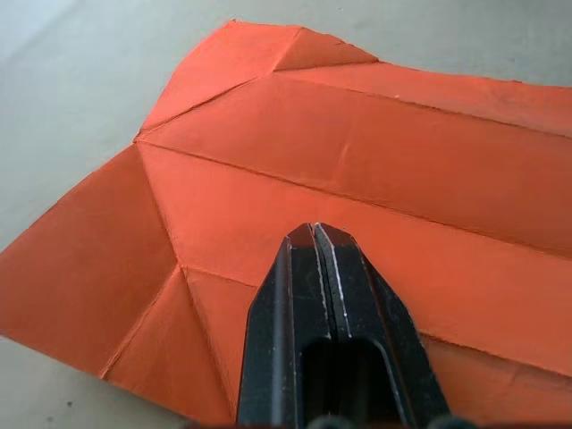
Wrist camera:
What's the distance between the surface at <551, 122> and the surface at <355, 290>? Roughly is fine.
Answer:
around 4 in
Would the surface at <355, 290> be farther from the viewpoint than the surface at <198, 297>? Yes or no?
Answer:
no
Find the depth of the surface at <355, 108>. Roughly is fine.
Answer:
around 5 in
